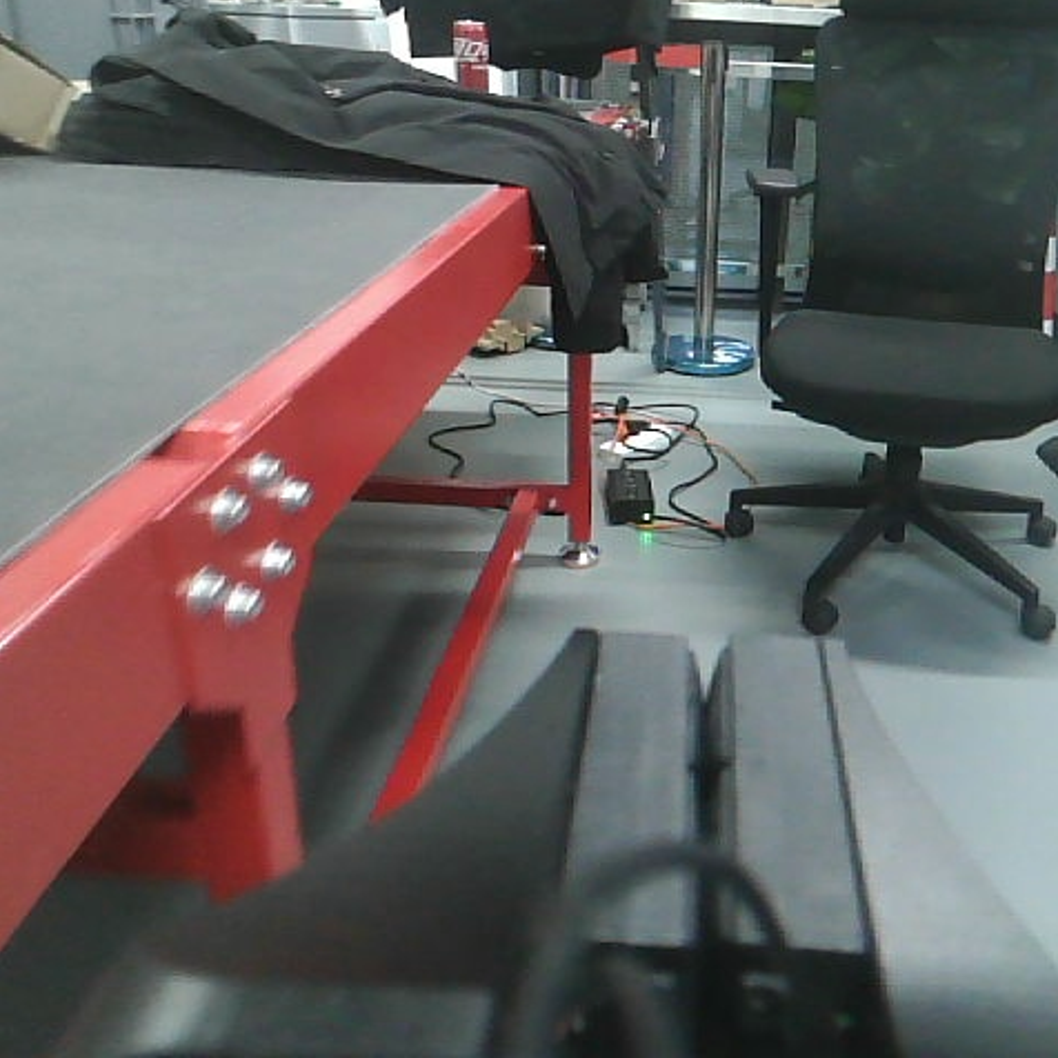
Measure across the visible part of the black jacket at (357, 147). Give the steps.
True size ≈ 74.0 cm
Edge pixels: (116, 54), (661, 265)
Apparent size = √((661 - 116)² + (265 - 54)²) = 584 px
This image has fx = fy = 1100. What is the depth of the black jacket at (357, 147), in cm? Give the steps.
Depth = focal length × true size / apparent size = 1100 × 74.0 / 584 = 139.4 cm
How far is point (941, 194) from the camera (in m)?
1.97
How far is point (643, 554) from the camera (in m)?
2.08
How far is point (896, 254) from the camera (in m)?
2.02
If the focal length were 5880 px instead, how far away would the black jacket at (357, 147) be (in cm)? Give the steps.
Depth = focal length × true size / apparent size = 5880 × 74.0 / 584 = 745.1 cm
